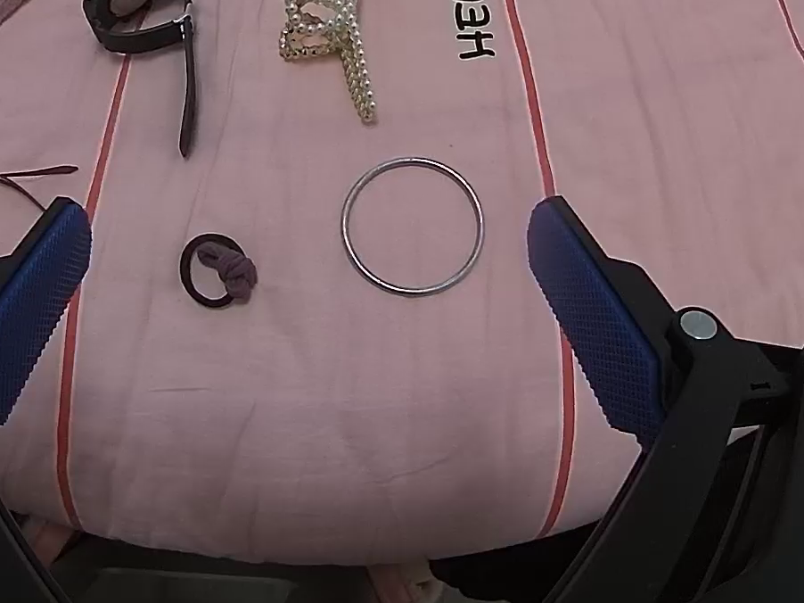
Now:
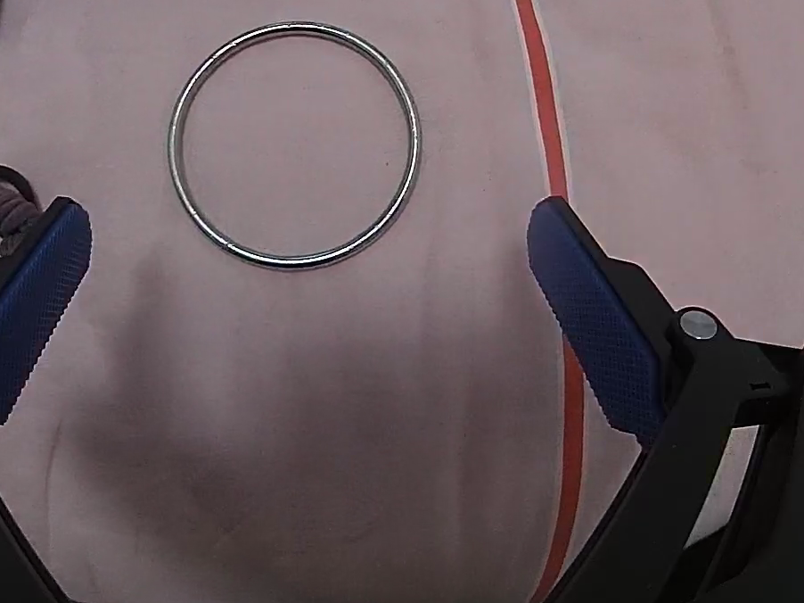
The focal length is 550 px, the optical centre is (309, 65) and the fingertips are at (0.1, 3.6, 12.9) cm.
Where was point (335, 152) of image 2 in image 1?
[437, 234]
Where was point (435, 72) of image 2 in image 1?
[489, 192]
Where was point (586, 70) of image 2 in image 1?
[574, 191]
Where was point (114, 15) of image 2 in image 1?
[294, 144]
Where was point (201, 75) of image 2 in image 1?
[358, 187]
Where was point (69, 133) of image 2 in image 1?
[268, 217]
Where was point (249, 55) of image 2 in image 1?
[386, 176]
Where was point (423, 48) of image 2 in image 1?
[483, 177]
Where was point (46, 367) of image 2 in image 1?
[253, 363]
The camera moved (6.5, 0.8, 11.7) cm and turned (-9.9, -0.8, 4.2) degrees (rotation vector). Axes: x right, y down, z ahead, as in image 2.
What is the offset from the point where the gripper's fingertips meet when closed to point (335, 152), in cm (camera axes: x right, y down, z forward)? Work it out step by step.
In image 1: (437, 234)
Lens distortion: too large to triangulate
Depth by eye ≈ 15.4 cm
Right of the camera = (x − centre x) × depth ÷ focal length = (335 − 309) × 15.4 ÷ 550 = 0.7 cm
Down from the camera = (y − centre y) × depth ÷ focal length = (152 − 65) × 15.4 ÷ 550 = 2.4 cm
Offset = (right, down, depth) − fingertips = (0.7, 2.4, 15.4) − (0.1, 3.6, 12.9) = (0.6, -1.2, 2.5) cm
Between the fingers? no
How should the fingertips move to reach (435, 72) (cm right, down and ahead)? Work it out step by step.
In image 1: (489, 192)
Lens distortion: too large to triangulate
Depth by eye ≈ 15.9 cm
Right of the camera = (x − centre x) × depth ÷ focal length = (435 − 309) × 15.9 ÷ 550 = 3.6 cm
Down from the camera = (y − centre y) × depth ÷ focal length = (72 − 65) × 15.9 ÷ 550 = 0.2 cm
Offset = (right, down, depth) − fingertips = (3.6, 0.2, 15.9) − (0.1, 3.6, 12.9) = (3.5, -3.4, 3.0) cm
Between the fingers? no
